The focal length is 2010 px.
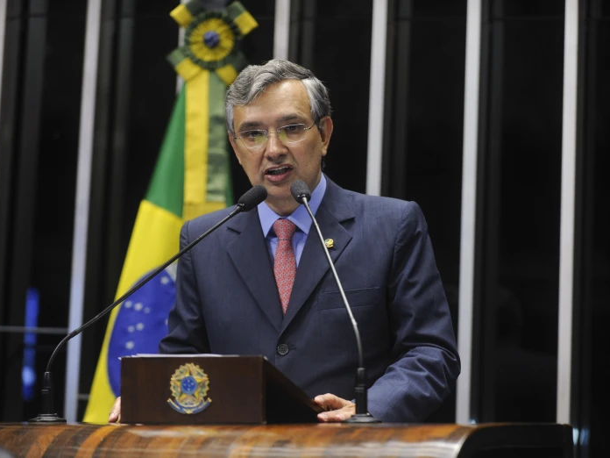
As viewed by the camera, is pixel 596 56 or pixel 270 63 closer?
pixel 270 63

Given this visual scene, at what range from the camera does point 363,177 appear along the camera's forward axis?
846 centimetres

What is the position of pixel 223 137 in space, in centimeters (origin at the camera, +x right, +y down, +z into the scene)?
(-33, -37, 813)

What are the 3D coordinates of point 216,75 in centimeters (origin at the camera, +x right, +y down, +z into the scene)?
(-36, -62, 818)

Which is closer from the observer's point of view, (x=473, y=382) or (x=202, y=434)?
(x=202, y=434)

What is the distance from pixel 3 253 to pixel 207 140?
126 cm

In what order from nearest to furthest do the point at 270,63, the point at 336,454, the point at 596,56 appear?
the point at 336,454
the point at 270,63
the point at 596,56

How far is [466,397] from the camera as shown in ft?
26.4

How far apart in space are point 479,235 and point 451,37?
86cm

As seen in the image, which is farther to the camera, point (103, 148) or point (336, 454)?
point (103, 148)

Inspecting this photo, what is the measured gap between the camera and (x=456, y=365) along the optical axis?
14.4ft

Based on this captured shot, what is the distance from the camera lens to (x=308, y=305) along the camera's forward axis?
4.48 metres

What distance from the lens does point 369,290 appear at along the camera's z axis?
4507mm

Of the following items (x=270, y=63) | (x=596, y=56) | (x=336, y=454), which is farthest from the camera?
(x=596, y=56)

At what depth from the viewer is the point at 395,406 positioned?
396cm

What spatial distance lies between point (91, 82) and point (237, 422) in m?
5.65

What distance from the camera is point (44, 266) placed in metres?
8.84

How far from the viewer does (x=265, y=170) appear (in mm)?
4743

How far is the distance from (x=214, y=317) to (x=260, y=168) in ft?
1.23

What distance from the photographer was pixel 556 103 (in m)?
8.12

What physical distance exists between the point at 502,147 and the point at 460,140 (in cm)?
21

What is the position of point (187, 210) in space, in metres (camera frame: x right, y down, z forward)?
(-0.47, -0.08, 8.03)

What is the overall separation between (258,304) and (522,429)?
1443mm
